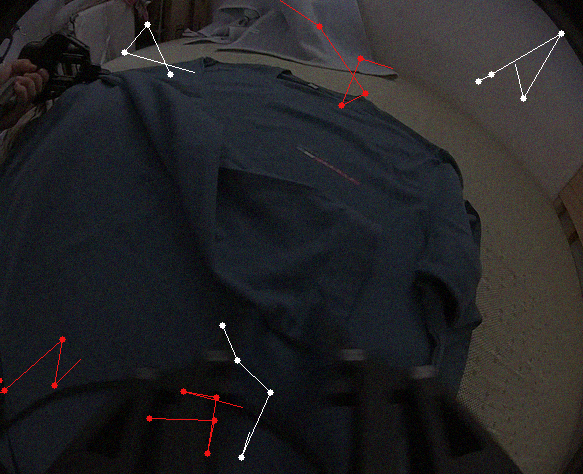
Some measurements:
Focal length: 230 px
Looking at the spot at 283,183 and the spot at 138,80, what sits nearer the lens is the spot at 283,183.
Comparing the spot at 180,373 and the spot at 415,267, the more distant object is the spot at 415,267.
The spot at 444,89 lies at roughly 0.68 metres from the camera.
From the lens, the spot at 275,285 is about 0.12 metres away.
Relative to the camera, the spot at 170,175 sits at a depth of 0.15 metres.
